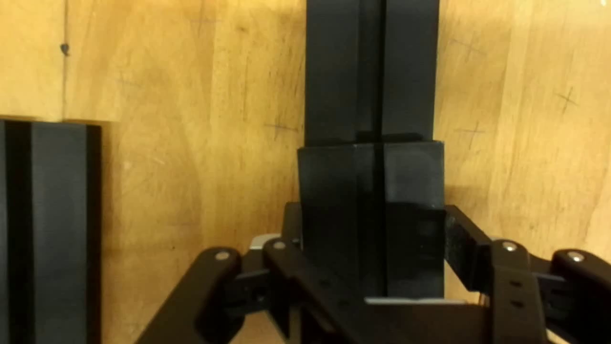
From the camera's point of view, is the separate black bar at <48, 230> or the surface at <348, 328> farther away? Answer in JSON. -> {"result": "separate black bar at <48, 230>"}
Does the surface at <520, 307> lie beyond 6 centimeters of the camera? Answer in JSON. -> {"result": true}
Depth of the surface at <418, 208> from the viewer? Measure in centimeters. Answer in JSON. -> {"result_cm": 15.1}
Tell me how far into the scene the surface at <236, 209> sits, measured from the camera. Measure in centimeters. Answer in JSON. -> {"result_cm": 18.9}
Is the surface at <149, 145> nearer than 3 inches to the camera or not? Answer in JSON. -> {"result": false}
